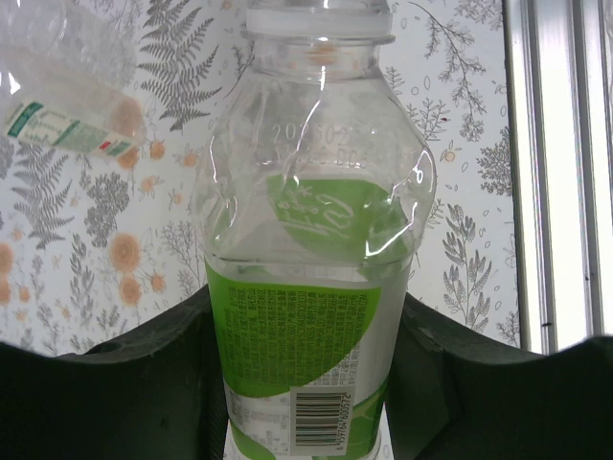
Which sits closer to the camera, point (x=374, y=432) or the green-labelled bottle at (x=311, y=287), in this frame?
green-labelled bottle at (x=311, y=287)
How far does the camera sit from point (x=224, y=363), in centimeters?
9.9
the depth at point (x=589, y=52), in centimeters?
27.4
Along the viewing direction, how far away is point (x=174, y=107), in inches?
15.2
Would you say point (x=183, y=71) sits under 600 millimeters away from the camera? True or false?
true
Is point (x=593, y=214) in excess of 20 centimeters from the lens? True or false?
true
